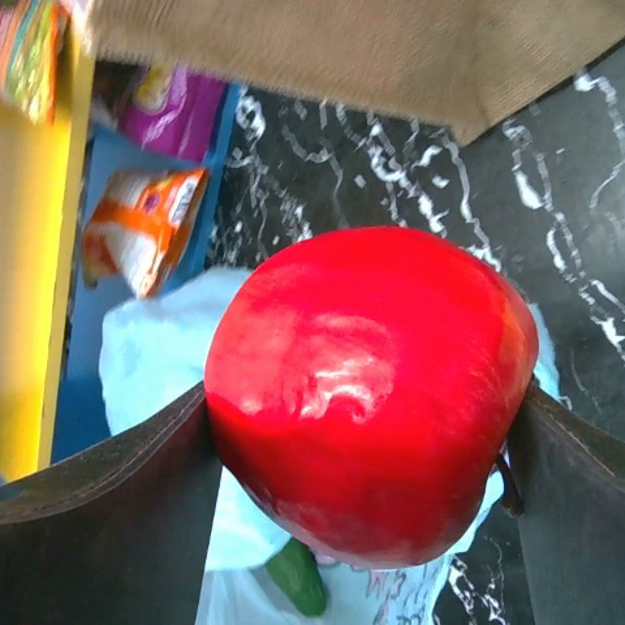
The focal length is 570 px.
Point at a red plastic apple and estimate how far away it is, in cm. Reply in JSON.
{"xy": [370, 391], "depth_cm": 10.2}
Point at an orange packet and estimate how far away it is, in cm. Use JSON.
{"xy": [142, 228], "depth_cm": 48.7}
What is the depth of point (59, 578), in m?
0.068
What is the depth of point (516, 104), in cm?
34.8
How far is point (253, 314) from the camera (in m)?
0.115
